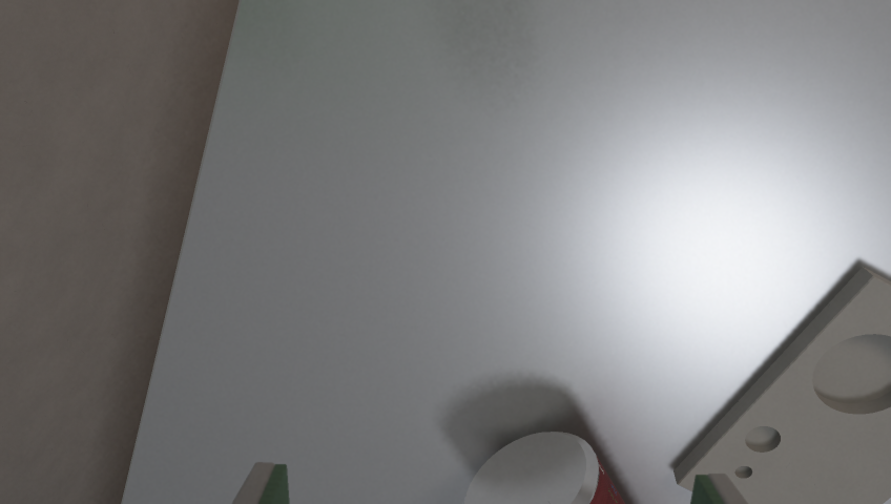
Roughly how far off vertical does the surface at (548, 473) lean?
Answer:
0°
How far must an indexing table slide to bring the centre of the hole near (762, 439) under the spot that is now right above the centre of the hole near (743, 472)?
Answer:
0.9 inches
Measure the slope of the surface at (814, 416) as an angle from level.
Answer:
0°
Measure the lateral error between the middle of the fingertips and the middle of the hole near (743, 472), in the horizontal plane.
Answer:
6.7 inches
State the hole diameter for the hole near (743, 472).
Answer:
0.3 inches
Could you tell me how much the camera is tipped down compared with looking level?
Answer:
65°
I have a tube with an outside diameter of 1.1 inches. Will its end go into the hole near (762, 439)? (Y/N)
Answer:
N
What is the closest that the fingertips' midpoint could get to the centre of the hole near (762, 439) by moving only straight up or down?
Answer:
6.3 inches
